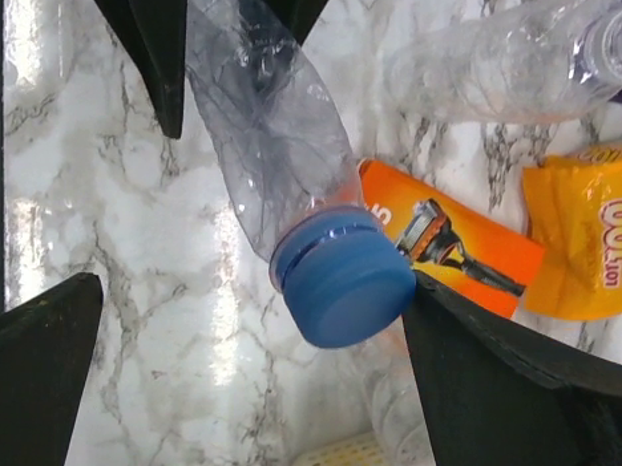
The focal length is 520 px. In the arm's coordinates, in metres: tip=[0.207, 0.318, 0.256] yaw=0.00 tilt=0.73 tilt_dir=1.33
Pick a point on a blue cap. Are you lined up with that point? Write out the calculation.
Blue cap: pixel (344, 280)
Spot straight below the gripper: (189, 189)
Error right in the picture ≈ 0.016 m
Error up in the picture ≈ 0.010 m (measured in the arm's xy plane; from this camera angle, the point appears below the landing spot)
Picture right, in the arm's axes = (cos(yaw), sin(yaw)) = (cos(0.00), sin(0.00)) = (1.000, 0.000)
Picture up, in the arm's axes = (-sin(yaw), cos(yaw)) = (0.000, 1.000)
Move = error right * picture right + error up * picture up = 0.016 * (1.000, 0.000) + 0.010 * (0.000, 1.000) = (0.016, 0.010) m
Target = tip + move = (0.207, 0.318) + (0.016, 0.010) = (0.223, 0.328) m
Length of the move = sqrt(0.016^2 + 0.010^2) = 0.019 m
Lined up (within 0.02 m)? 0.019 < 0.02, so yes
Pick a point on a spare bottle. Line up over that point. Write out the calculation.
Spare bottle: pixel (505, 57)
Spot straight below the gripper: (189, 189)
Error right in the picture ≈ 0.147 m
Error up in the picture ≈ 0.077 m
Picture right, in the arm's axes = (cos(yaw), sin(yaw)) = (cos(0.00), sin(0.00)) = (1.000, 0.000)
Picture up, in the arm's axes = (-sin(yaw), cos(yaw)) = (0.000, 1.000)
Move = error right * picture right + error up * picture up = 0.147 * (1.000, 0.000) + 0.077 * (0.000, 1.000) = (0.147, 0.077) m
Target = tip + move = (0.207, 0.318) + (0.147, 0.077) = (0.354, 0.395) m
Length of the move = sqrt(0.147^2 + 0.077^2) = 0.166 m
Lined up before the move (within 0.02 m)? 0.166 >= 0.02, so no
